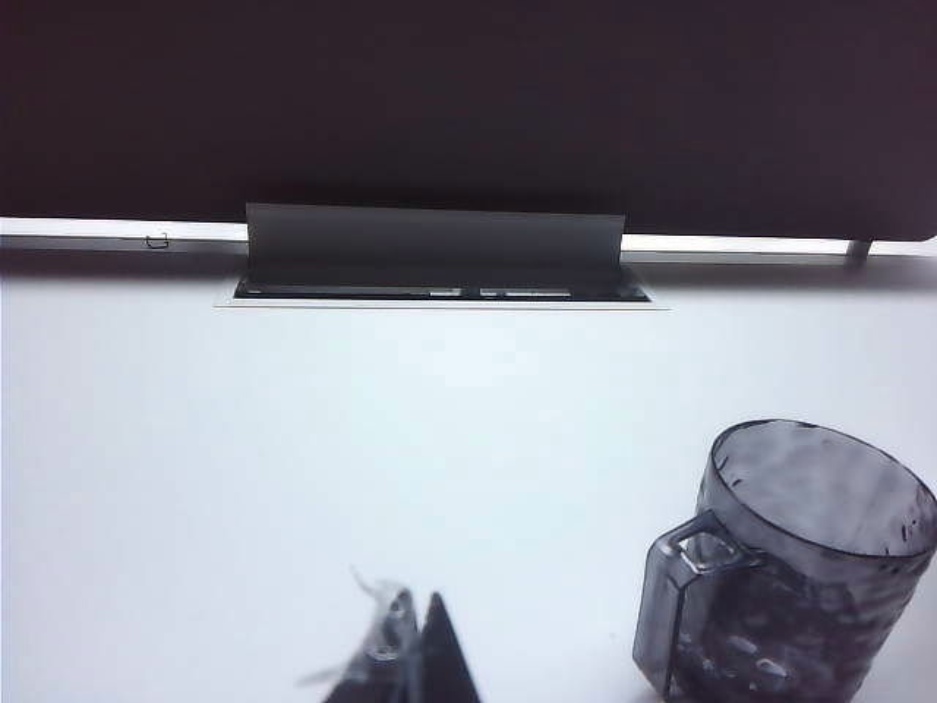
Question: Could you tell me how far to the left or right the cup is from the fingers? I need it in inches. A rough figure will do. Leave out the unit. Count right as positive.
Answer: 4

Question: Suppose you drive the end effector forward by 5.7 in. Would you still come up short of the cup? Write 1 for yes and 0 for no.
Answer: 0

